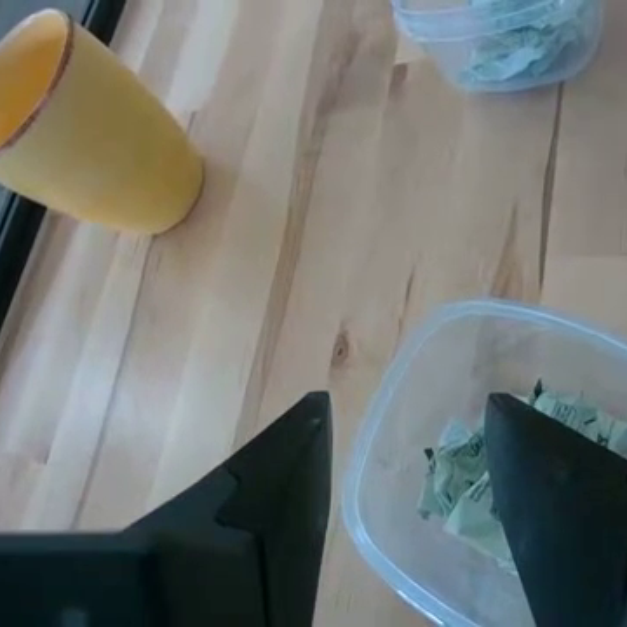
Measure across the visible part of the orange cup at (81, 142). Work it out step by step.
Physical size ~ 7.8 cm
Edge pixels: (47, 205), (123, 66)
Apparent size = sqrt((123 - 47)**2 + (205 - 66)**2) = 158 px
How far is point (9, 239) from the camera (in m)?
0.396
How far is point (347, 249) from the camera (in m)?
0.266
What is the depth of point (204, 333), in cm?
29.2
